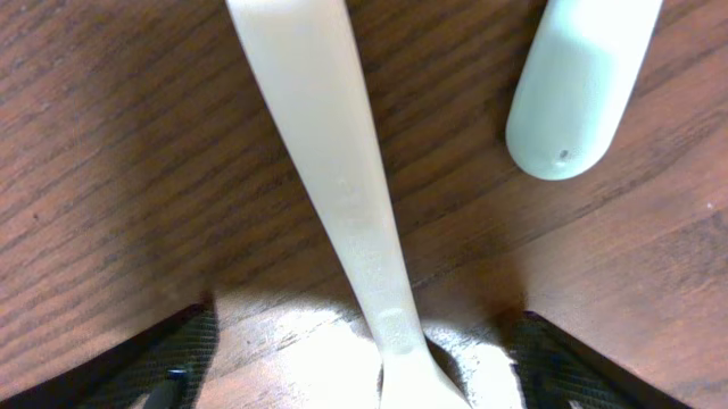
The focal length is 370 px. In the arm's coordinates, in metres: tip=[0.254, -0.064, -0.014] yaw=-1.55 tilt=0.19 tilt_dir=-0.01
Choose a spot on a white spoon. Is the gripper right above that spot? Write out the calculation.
White spoon: pixel (294, 32)
Spot straight below the gripper: (359, 333)
Offset right in the picture ≈ -0.014 m
Offset up in the picture ≈ 0.071 m
Picture right, in the arm's axes = (cos(yaw), sin(yaw)) = (cos(-1.55), sin(-1.55)) = (0.021, -1.000)
Picture up, in the arm's axes = (-sin(yaw), cos(yaw)) = (1.000, 0.021)
Move = offset right × picture right + offset up × picture up = -0.014 × (0.021, -1.000) + 0.071 × (1.000, 0.021) = (0.071, 0.015) m
Target = tip + move = (0.254, -0.064) + (0.071, 0.015) = (0.325, -0.049) m
Length of the move = √(0.071² + 0.015²) = 0.073 m
Lined up (within 0.02 m)? 0.073 ≥ 0.02, so no
